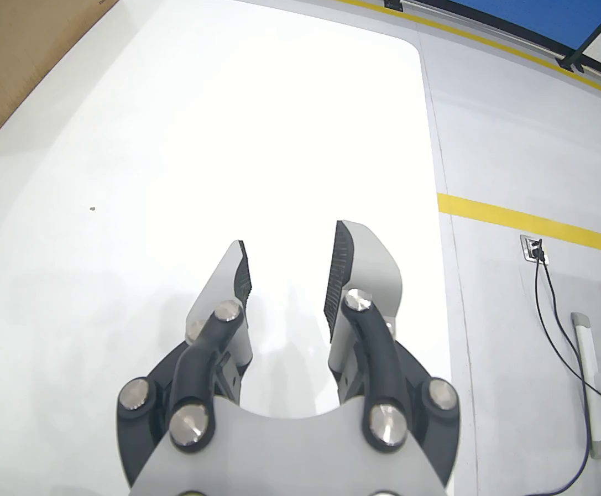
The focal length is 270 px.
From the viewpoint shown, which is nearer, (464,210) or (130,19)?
(130,19)

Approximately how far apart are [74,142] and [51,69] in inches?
4.77

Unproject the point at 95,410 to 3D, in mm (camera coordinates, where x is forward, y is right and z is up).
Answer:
(164, -126, -100)

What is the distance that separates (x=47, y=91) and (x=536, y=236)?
150.3 cm

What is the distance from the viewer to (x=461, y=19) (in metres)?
1.831

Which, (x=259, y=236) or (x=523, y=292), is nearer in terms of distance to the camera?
(x=259, y=236)

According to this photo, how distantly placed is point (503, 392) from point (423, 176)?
852mm

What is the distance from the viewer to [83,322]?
18.1 centimetres

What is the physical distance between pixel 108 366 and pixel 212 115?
229mm

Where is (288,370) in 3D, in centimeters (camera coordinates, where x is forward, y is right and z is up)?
(18.3, -0.9, -8.3)

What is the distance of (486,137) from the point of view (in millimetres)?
1322

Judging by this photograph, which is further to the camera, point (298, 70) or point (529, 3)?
point (529, 3)

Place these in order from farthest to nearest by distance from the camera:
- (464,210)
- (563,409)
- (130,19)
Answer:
1. (464,210)
2. (563,409)
3. (130,19)

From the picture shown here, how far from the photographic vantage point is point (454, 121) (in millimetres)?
1334

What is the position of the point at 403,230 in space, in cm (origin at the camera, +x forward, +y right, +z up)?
(24.2, 9.2, 1.3)

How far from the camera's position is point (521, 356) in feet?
2.737

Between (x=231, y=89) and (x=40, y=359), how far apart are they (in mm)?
282

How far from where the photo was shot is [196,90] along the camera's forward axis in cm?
27.3

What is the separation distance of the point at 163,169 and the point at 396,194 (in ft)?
0.705

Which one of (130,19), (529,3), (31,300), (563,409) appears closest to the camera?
(31,300)

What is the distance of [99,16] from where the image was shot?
298mm

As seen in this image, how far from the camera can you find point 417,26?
176.2cm

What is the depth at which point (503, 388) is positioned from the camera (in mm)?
785
